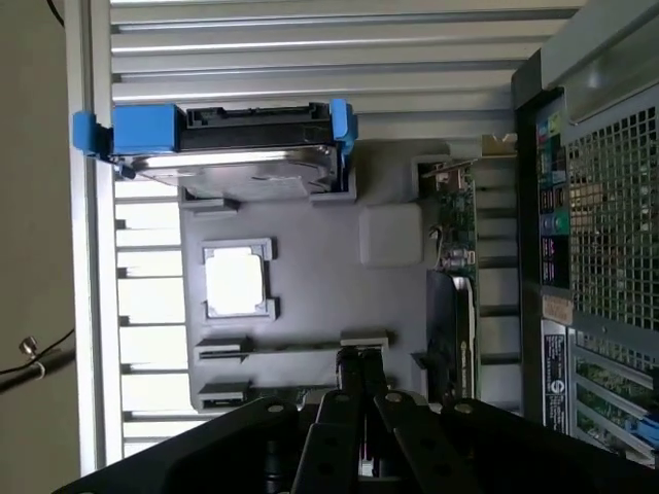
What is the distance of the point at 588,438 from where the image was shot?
288mm

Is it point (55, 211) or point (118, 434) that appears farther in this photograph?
point (55, 211)

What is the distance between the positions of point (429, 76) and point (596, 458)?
0.307m

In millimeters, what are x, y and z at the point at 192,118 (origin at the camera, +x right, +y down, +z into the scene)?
(-59, -57, 174)

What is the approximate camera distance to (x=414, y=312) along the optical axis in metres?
0.317

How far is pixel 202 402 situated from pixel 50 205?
3.714 feet

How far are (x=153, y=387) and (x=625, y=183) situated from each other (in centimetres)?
35.7

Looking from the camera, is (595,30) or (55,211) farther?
(55,211)

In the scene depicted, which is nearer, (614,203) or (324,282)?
(614,203)

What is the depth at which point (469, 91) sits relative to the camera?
1.063 feet

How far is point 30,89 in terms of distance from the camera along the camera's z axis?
3.785 ft

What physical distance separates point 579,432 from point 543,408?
0.091ft

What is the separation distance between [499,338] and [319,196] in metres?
0.185

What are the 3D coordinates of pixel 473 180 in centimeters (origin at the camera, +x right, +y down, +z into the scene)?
(8.6, -4.2, 24.0)

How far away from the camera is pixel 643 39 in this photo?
0.191 meters

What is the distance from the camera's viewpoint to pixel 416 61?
12.81 inches

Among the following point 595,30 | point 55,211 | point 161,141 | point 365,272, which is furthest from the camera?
point 55,211

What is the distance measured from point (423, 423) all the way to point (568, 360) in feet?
0.889

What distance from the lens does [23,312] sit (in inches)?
45.82

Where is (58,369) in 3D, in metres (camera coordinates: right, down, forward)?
(-0.365, 0.160, 0.540)

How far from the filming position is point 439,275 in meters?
0.265

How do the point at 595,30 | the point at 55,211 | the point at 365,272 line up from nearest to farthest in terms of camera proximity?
the point at 595,30 < the point at 365,272 < the point at 55,211

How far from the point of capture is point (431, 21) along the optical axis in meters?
0.325
